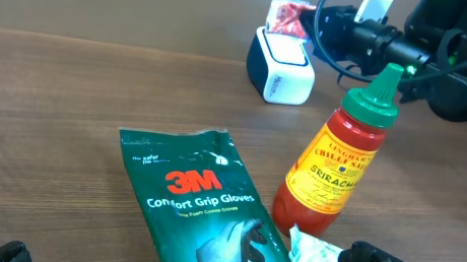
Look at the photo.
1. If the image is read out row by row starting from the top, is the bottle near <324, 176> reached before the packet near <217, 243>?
yes
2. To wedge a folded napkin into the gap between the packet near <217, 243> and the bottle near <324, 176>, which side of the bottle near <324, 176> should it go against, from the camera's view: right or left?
left
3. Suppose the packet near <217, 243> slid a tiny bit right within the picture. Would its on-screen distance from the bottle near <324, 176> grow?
no
